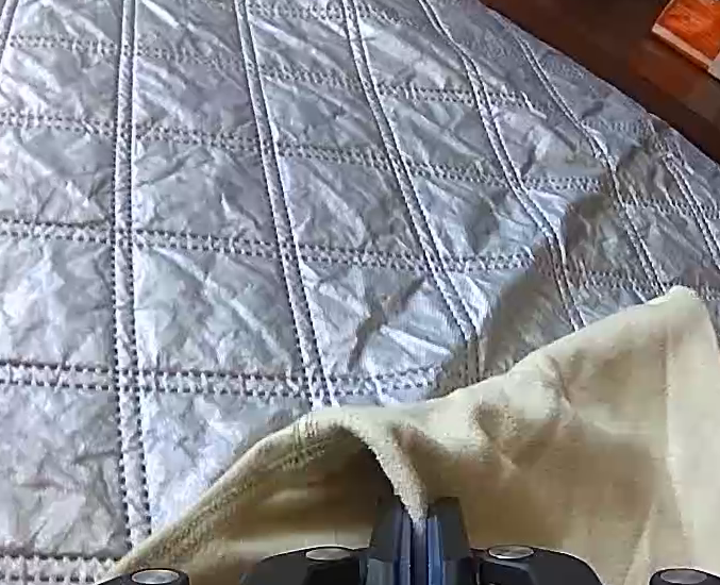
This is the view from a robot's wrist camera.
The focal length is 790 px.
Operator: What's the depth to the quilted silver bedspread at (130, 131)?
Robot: 0.262 m
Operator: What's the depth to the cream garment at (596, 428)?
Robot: 0.195 m
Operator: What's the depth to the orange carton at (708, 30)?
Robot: 0.868 m
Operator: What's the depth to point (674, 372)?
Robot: 0.233 m
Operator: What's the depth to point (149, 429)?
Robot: 0.189 m
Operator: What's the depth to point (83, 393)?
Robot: 0.189 m
